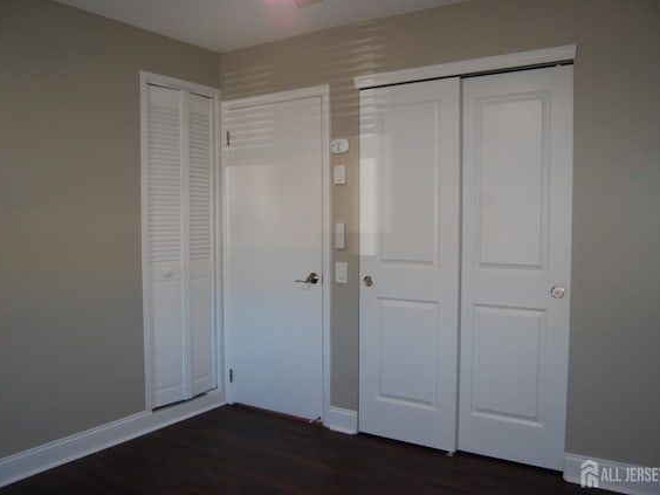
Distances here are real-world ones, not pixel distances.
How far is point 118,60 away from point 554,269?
2.69 metres

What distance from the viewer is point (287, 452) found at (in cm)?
271

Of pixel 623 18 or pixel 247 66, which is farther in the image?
pixel 247 66

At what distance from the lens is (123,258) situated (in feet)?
9.26

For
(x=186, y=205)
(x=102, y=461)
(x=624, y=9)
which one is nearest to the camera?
(x=624, y=9)

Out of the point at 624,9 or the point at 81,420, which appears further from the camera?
the point at 81,420

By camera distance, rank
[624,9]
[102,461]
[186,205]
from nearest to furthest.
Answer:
[624,9], [102,461], [186,205]

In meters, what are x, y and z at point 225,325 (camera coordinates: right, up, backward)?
(-0.76, -0.57, -3.43)

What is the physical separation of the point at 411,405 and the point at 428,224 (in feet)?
3.48

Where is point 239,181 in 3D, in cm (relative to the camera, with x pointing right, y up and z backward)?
(-64, 46, -334)

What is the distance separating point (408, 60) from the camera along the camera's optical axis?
269 cm

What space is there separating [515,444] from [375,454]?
76cm

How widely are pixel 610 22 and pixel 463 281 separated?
142cm

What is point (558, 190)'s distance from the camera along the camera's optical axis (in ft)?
7.72

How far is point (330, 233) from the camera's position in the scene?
2.99 m

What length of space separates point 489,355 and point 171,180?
221cm

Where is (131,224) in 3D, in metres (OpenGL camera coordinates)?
(-1.20, 0.14, -2.86)

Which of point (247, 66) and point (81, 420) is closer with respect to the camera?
point (81, 420)

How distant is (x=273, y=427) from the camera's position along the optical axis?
3.04 meters

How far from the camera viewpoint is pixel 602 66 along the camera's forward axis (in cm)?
223

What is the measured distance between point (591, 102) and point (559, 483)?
1867mm

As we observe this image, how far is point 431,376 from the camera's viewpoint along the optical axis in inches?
106

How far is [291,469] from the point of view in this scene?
2.51m
